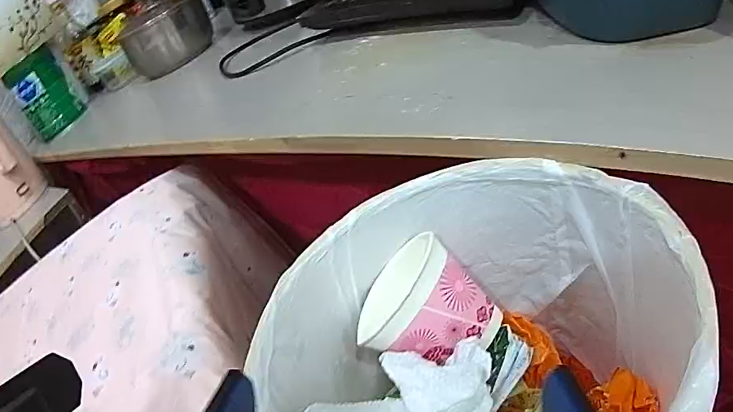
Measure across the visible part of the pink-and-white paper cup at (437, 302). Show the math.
Physical size ~ 7.7 cm
Opposite edges: (389, 350), (468, 273)
Size in pixels = sqrt((468 - 389)**2 + (350 - 273)**2) = 110 px
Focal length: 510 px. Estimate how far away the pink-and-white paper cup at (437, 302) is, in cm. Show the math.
Distance = focal length * physical size / size in pixels = 510 * 7.7 / 110 = 35.7 cm
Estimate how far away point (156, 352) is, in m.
0.318
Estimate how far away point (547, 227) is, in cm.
33.3
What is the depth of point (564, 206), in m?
0.314
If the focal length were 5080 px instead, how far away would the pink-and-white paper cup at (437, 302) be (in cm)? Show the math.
Distance = focal length * physical size / size in pixels = 5080 * 7.7 / 110 = 355.6 cm
